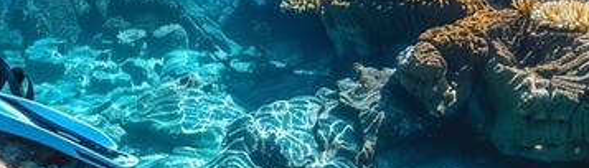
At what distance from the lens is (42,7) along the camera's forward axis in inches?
680

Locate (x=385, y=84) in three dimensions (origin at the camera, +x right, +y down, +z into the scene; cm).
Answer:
(144, 1, 884)

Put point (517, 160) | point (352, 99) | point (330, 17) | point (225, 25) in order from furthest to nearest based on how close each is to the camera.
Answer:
point (225, 25)
point (330, 17)
point (352, 99)
point (517, 160)

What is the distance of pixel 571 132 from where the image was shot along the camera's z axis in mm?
6282

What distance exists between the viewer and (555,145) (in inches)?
255

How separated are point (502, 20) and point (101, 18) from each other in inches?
540

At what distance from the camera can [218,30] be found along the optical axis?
18055 millimetres

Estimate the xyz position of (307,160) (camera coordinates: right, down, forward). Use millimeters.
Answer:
(147, 1149, 7865)

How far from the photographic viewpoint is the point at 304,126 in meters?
8.80

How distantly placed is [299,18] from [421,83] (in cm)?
705

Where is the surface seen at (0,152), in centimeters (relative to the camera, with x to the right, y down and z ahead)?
(-183, 42, 304)

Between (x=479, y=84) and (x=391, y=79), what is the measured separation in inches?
60.7

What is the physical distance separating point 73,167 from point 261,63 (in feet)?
36.5

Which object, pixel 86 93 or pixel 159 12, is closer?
pixel 86 93

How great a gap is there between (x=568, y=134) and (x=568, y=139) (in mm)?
70

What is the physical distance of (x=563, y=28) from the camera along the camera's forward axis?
7363mm

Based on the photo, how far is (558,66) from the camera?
6746 mm

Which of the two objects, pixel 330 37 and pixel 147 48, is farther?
pixel 147 48

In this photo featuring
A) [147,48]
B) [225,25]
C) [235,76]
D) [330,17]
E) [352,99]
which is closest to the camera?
[352,99]

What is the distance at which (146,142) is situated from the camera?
1043cm

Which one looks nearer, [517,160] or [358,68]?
[517,160]

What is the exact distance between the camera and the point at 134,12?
17546 mm

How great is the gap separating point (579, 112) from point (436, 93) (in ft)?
5.85
